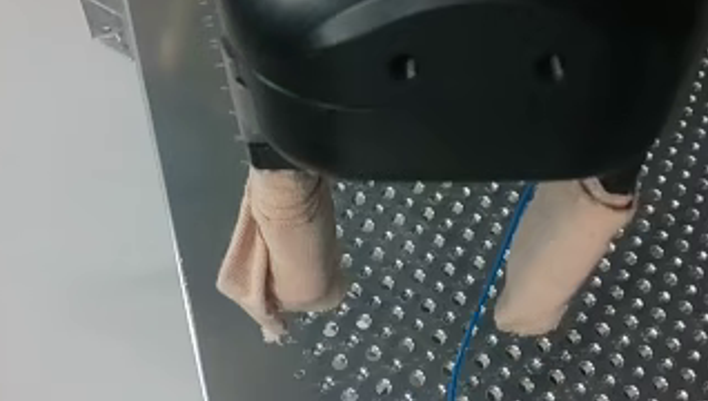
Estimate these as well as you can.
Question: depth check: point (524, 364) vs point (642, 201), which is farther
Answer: point (642, 201)

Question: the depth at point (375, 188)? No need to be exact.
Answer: 432 millimeters

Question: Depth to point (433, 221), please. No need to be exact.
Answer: 426 millimeters

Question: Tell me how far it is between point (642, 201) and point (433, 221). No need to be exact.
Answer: 148 millimeters

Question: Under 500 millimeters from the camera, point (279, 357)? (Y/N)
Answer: Y

